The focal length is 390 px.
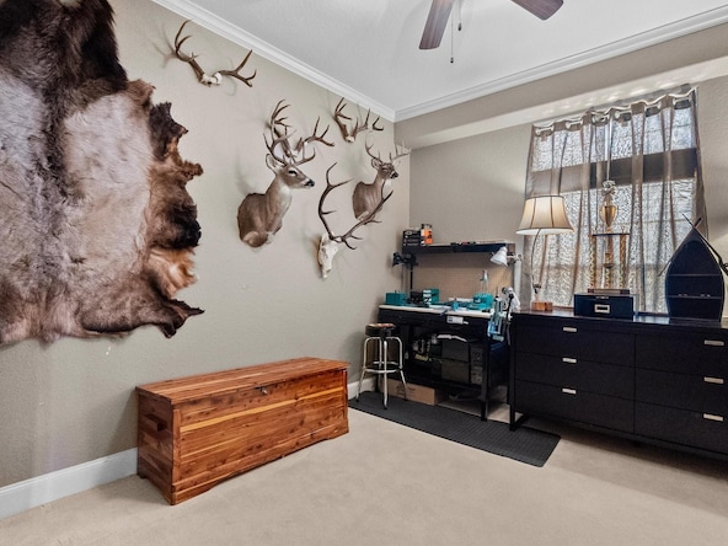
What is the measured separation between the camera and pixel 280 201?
2990 millimetres

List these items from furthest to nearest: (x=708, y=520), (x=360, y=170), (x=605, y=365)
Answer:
(x=360, y=170) → (x=605, y=365) → (x=708, y=520)

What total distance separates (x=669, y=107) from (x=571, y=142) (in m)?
0.73

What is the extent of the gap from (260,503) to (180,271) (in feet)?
4.96

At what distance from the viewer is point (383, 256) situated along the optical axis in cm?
428

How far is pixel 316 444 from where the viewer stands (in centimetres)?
282

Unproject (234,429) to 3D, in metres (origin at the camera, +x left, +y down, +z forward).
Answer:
(0.78, 0.94, 2.35)

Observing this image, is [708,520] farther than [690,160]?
No

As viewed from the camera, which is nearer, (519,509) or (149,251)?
(519,509)

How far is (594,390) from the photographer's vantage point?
269cm

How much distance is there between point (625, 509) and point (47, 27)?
13.2ft

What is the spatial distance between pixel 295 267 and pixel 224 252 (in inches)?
26.7

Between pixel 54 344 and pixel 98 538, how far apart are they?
3.32 feet

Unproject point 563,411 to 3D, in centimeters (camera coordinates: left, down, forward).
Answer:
(-148, 102, 282)

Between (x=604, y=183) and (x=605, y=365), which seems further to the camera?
(x=604, y=183)

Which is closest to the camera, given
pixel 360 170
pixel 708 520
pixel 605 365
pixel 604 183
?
pixel 708 520

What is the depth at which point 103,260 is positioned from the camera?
2298 millimetres

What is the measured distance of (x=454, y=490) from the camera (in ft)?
7.20

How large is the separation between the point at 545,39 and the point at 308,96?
1967 millimetres

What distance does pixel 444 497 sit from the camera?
83.5 inches

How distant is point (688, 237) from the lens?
2.75 meters

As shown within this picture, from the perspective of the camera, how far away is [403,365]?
155 inches

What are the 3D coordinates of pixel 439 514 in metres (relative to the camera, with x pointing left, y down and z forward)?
(-0.39, 1.23, 1.96)
